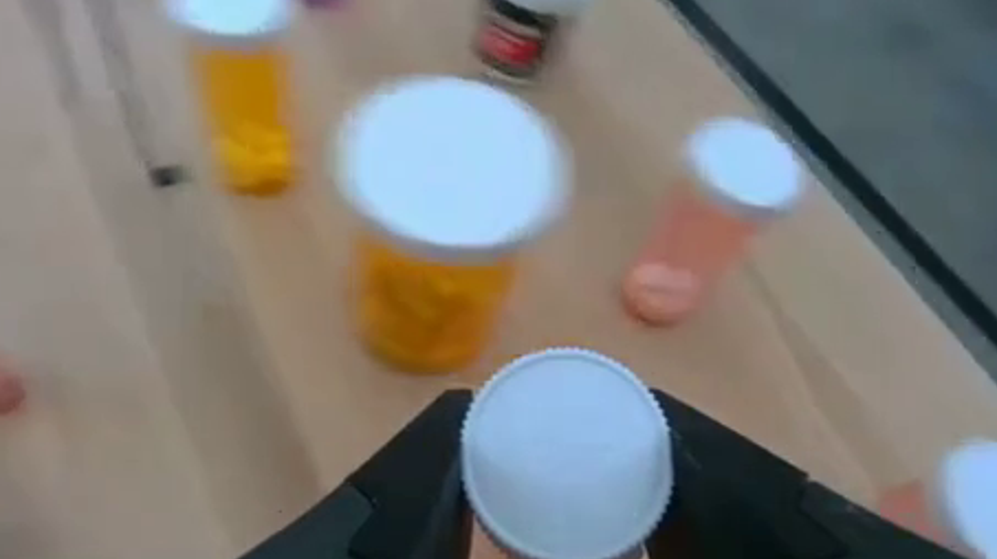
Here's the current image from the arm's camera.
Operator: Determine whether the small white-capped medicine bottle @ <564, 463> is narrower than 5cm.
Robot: yes
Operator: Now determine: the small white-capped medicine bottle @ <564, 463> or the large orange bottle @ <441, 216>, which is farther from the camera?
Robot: the large orange bottle
